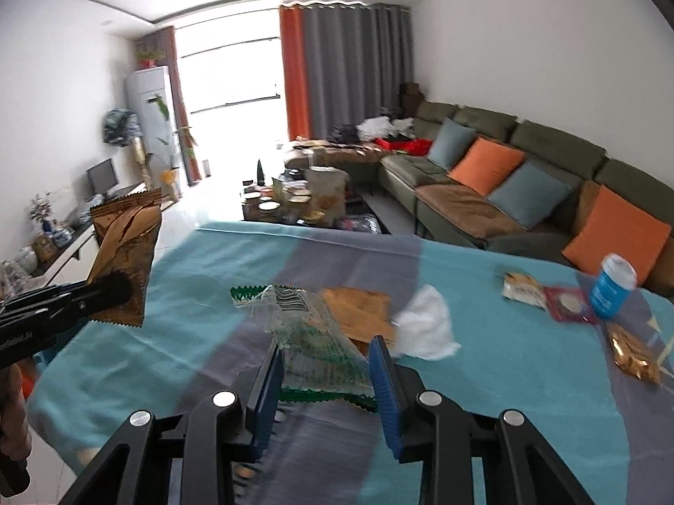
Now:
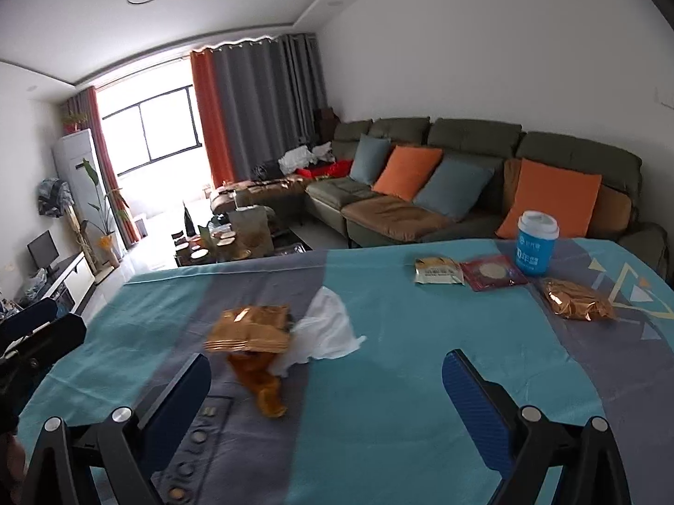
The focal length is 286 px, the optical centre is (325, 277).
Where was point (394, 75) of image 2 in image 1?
[487, 66]
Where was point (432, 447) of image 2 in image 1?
hidden
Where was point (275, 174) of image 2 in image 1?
[352, 139]
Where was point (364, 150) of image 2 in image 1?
[446, 134]
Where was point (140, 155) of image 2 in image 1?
[216, 97]
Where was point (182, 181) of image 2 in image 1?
[256, 128]
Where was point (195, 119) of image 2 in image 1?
[277, 71]
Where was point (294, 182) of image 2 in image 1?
[371, 151]
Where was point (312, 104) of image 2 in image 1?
[398, 76]
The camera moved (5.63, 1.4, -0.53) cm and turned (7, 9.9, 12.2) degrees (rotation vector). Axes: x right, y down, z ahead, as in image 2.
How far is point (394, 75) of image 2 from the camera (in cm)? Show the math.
Match in image 1: (487, 66)
Lens distortion: too large to triangulate
Depth by eye ≈ 205.4 cm
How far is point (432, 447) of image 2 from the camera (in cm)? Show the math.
Match in image 1: hidden, so can't triangulate
Depth by eye ≈ 16.1 cm
